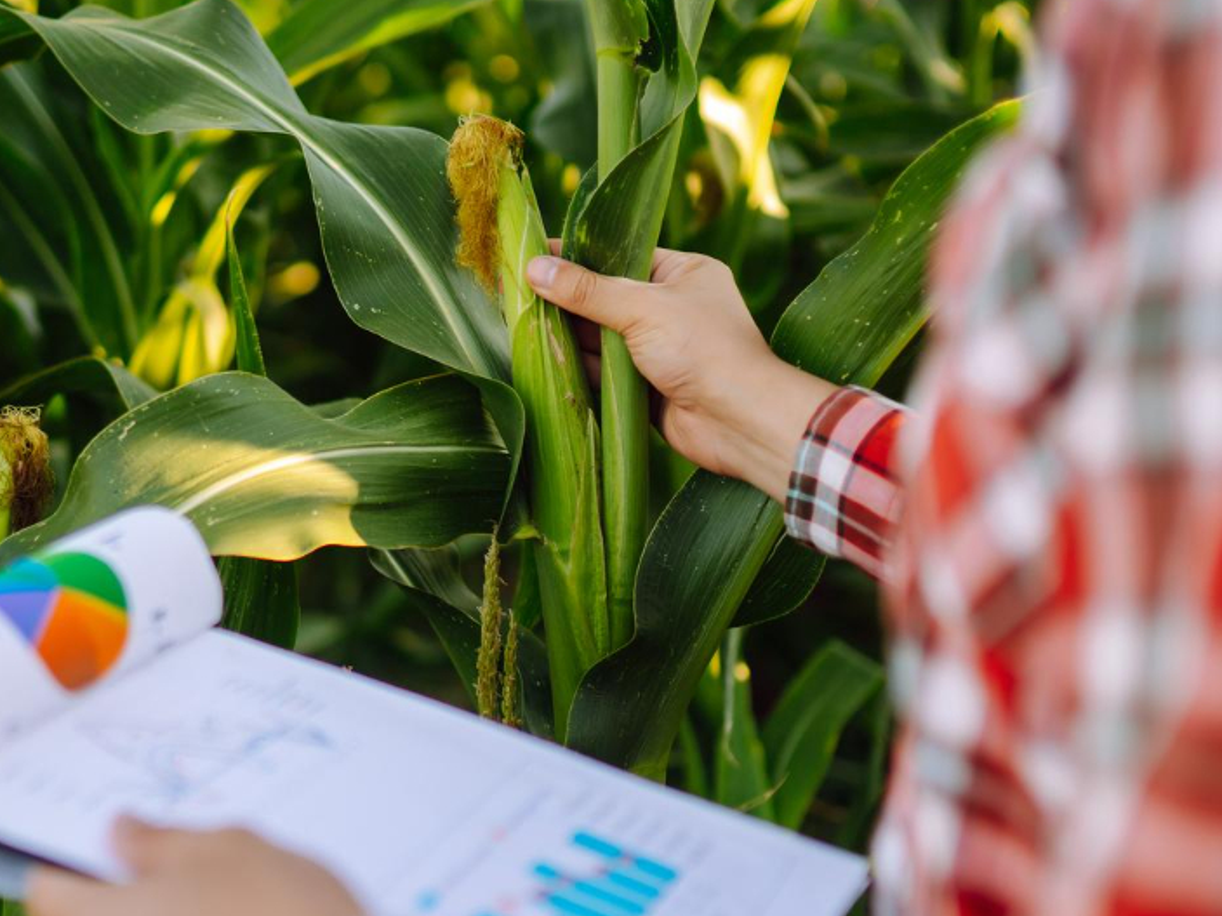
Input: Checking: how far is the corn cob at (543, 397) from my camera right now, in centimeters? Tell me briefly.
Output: About 94.2 cm.
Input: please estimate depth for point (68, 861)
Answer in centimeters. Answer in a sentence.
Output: It's about 65.5 cm away.
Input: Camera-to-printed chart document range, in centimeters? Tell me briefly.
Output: Depth: 70.3 cm.
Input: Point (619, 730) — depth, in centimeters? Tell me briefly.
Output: Somewhere near 97.4 cm.
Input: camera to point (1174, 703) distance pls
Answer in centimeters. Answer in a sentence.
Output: Its depth is about 50.4 cm.
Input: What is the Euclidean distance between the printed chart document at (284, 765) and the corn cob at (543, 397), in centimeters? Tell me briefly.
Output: Just about 28.8 cm.
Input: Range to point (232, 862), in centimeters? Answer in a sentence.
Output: I'd say 63.6 cm.
